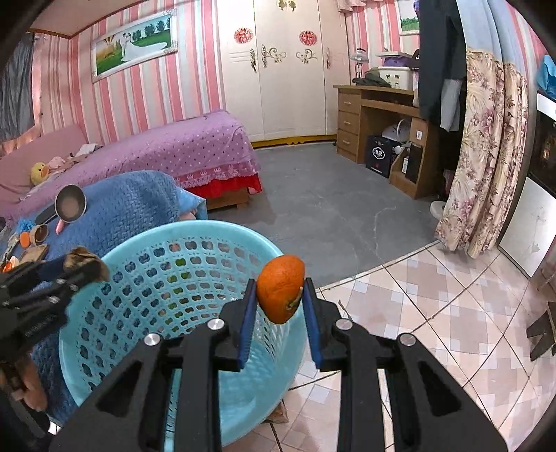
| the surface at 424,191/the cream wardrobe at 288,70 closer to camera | The surface at 424,191 |
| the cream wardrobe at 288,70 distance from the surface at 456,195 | 2.2 meters |
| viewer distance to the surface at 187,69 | 2.1 meters |
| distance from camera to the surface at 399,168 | 1.4 meters |
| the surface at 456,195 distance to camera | 0.7 meters |
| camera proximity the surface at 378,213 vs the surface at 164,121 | The surface at 378,213 |
